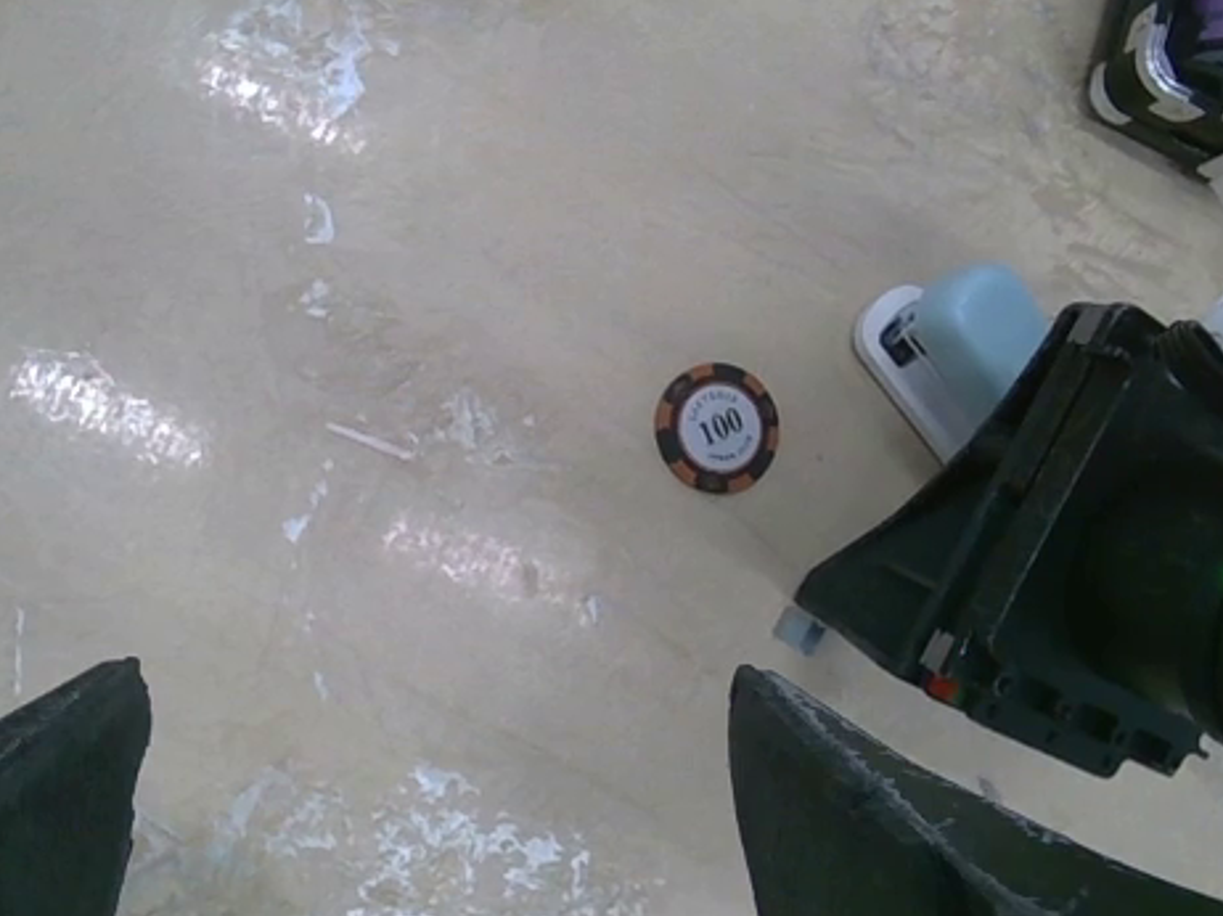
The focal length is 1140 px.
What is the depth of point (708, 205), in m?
0.353
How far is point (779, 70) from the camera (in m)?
0.362
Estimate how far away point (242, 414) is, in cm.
31.9
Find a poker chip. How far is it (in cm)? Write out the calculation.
Pixel: (710, 414)
Edges: (673, 383), (762, 473)
Apparent size = sqrt((762 - 673)**2 + (473 - 383)**2) = 127 px
True size ~ 3.9 cm
Depth = focal length * true size / apparent size = 1140 * 3.9 / 127 = 35.0 cm
